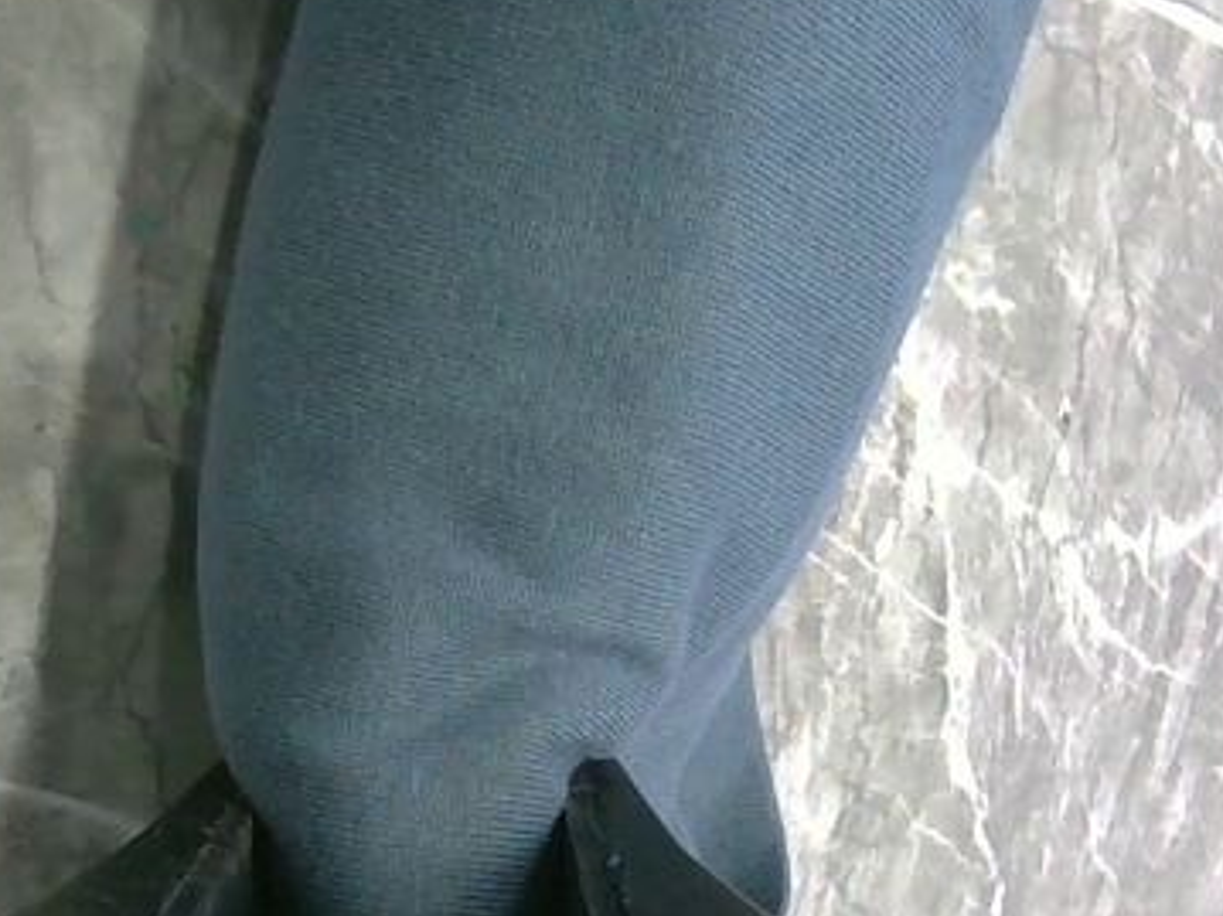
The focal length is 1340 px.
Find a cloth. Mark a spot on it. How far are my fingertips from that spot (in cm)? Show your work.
Where the fingertips would meet: pixel (422, 761), depth ≈ 14.9 cm
Cloth: pixel (642, 93), depth ≈ 11.8 cm
Ahead = object depth − fingertip depth = 11.8 − 14.9 = -3.1 cm
Right of the fingertips ≈ 2.0 cm
Down from the fingertips ≈ -6.3 cm
Straight-line distance = √(ahead² + right² + down²) = √((-3.1)² + 2.0² + (-6.3)²) = 7.3 cm
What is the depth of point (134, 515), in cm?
14.7
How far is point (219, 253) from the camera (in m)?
0.14
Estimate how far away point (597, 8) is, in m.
0.12
